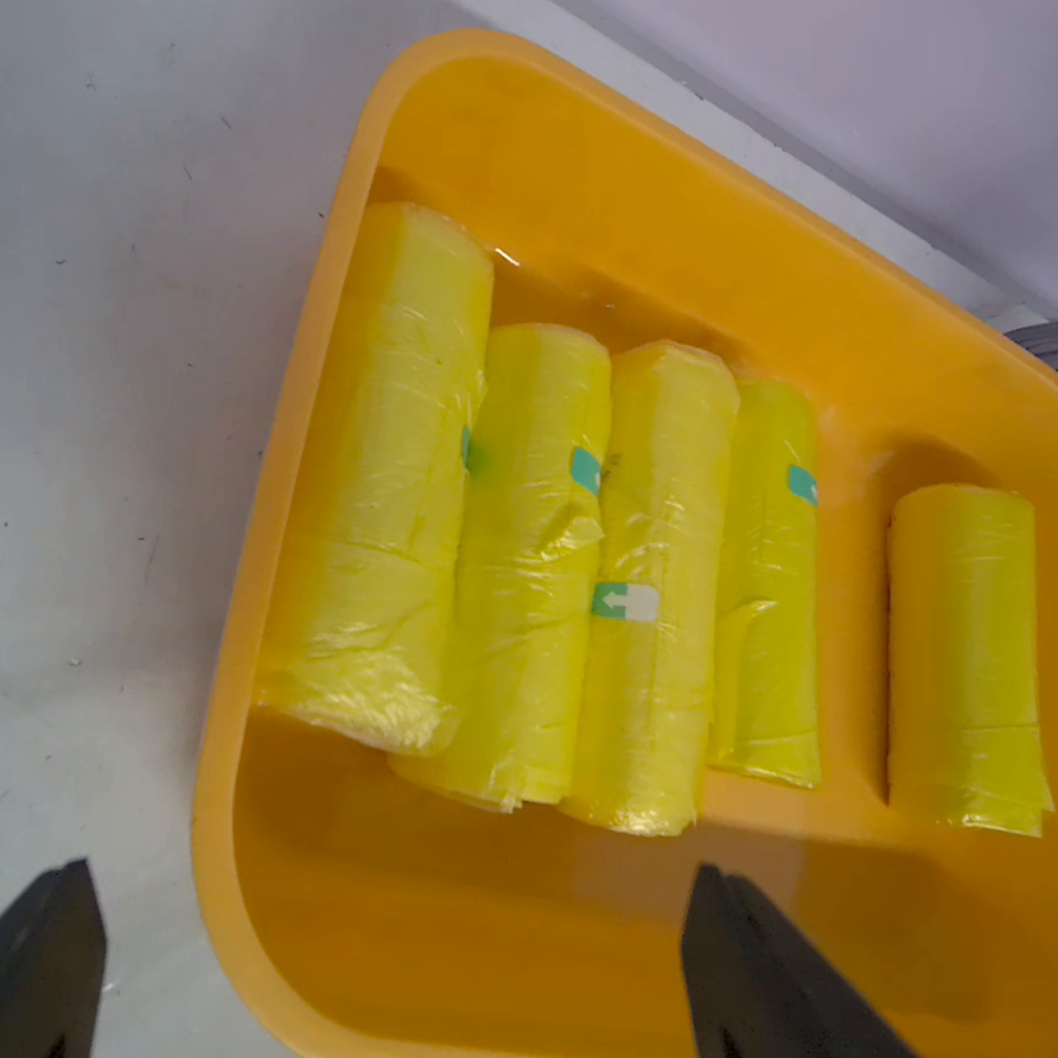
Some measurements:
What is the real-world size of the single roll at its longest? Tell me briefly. Along its longest axis, the single roll measures 126 millimetres.
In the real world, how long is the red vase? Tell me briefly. I'd need a view that shows the red vase, and this one doesn't.
